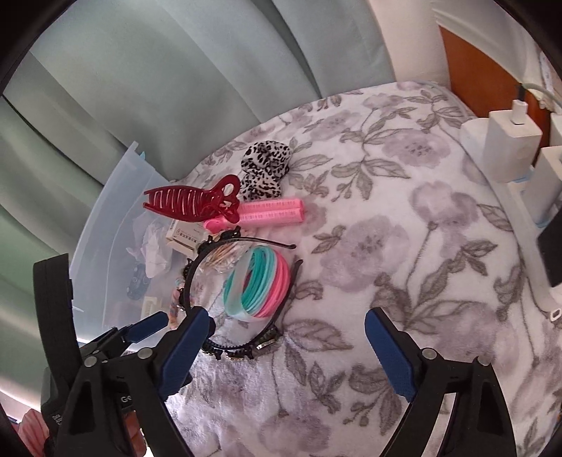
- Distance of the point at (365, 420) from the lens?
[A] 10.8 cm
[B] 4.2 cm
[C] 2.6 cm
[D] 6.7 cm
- A
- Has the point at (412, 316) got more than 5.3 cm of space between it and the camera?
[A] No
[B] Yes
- B
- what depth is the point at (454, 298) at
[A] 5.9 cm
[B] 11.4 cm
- B
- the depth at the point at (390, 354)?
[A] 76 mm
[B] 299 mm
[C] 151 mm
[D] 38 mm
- A
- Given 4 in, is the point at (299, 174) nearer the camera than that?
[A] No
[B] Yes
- A
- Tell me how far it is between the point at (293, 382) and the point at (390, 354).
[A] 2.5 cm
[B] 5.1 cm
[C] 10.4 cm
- C
